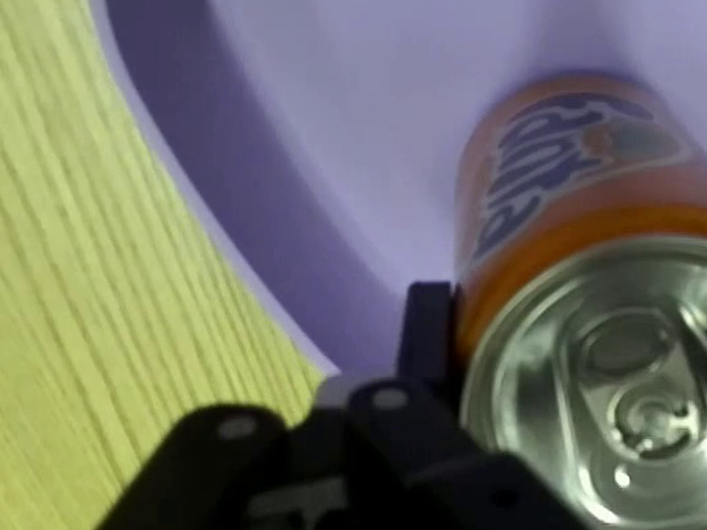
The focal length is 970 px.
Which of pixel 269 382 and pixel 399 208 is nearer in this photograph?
pixel 399 208

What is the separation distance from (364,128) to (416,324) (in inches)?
3.71

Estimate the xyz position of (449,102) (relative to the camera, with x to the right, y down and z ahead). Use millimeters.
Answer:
(23, -38, 225)

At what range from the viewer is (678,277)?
0.433ft

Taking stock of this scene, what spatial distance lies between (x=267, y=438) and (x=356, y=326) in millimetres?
126

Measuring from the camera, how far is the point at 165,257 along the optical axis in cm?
26.1

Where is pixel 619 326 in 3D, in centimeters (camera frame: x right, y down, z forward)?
(3.8, 0.9, 13.5)

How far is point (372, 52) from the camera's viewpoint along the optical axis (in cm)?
22.1

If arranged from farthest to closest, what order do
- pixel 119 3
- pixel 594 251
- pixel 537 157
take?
pixel 119 3, pixel 537 157, pixel 594 251

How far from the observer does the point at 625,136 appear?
6.60 inches

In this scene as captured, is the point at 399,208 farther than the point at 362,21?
Yes

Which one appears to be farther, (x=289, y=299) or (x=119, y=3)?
(x=289, y=299)

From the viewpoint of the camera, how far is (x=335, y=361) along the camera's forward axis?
232mm

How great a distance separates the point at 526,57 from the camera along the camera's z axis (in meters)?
0.22

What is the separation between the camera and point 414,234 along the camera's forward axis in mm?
243

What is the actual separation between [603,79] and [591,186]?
73 mm

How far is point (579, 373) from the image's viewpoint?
0.449 feet

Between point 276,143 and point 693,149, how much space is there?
10.4 cm

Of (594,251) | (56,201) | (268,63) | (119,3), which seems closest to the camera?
(594,251)

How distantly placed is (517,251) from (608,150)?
33mm

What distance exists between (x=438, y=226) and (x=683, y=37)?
0.07 m

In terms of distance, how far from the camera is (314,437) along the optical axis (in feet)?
0.41

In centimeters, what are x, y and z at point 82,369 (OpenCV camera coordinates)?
(-7.6, 3.0, 28.3)
